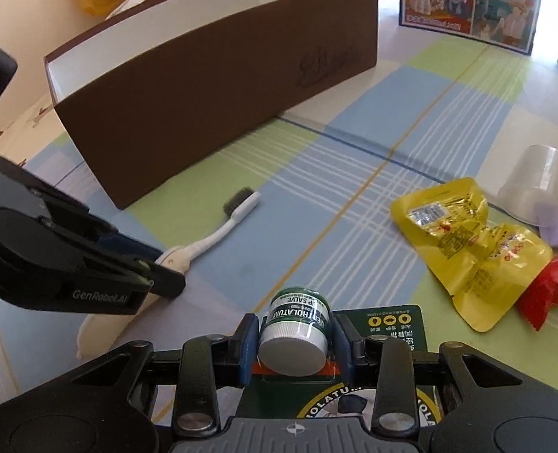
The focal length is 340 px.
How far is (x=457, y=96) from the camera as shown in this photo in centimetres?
33.3

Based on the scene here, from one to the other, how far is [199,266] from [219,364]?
15.5cm

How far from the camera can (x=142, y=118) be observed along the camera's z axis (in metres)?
0.249

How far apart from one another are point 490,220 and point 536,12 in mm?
409

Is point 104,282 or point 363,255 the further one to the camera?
point 363,255

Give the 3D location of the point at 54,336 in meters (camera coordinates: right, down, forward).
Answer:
(-0.176, 0.083, 0.214)

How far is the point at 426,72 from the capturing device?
0.370 meters

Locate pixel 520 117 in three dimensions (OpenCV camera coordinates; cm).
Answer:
(26.8, -12.6, 30.1)

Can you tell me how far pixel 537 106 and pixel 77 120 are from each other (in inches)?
18.90

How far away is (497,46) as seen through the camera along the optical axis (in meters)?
0.415

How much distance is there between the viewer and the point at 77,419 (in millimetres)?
50

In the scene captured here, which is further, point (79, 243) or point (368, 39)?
point (368, 39)

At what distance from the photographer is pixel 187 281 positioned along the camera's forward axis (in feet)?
0.752

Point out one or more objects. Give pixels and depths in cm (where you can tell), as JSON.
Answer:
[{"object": "clear cup", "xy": [535, 184]}, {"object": "green-and-white lip salve jar", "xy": [296, 326], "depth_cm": 11.1}, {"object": "brown box", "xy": [222, 78], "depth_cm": 27.1}]

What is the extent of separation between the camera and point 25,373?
193mm

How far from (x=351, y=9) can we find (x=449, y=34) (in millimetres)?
258

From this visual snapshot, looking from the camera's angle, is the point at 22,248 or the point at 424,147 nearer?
the point at 22,248

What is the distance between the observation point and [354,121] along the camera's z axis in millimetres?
321
